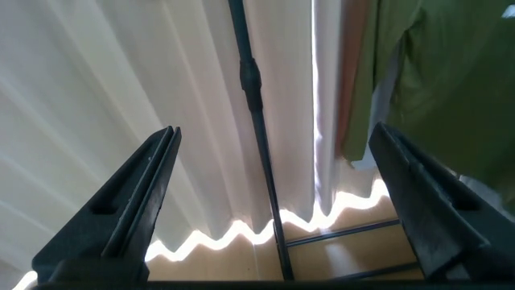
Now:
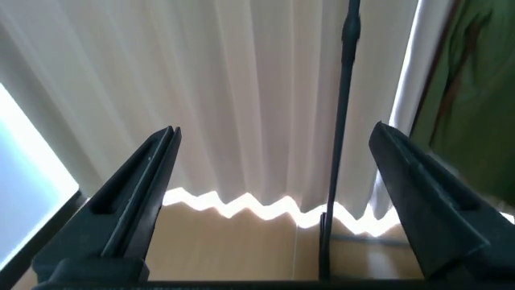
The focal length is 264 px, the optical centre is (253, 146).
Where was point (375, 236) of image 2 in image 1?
[327, 228]
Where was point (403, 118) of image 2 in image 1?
[325, 126]
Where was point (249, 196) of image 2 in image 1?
[198, 233]
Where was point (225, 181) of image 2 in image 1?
[166, 226]
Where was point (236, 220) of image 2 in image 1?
[190, 259]
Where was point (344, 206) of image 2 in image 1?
[294, 212]
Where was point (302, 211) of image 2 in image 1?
[255, 232]
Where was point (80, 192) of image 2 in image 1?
out of view
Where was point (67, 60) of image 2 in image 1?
out of view
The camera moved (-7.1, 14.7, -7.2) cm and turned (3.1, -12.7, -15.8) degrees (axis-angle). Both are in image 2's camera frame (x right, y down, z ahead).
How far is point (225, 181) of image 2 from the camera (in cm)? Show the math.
Match in image 1: (166, 226)
Lens distortion: small
Corrected for the turn = (166, 226) rotated by (-3.1, 12.7, 15.8) degrees = (207, 219)
Disparity in y = 219 - 181 = 38 px
Pixels from centre = 219 - 146 = 73 px
Depth = (focal length * move down - pixels from centre * move ahead) / disparity = (264 * 14.7 - 73 * (-7.2)) / 38 = (3880.8 - (-525.6)) / 38 = 4406.4 / 38 = 116.0 cm
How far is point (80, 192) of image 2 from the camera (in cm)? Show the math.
Match in image 1: out of view, so can't triangulate
Estimated depth ~ 126.2 cm
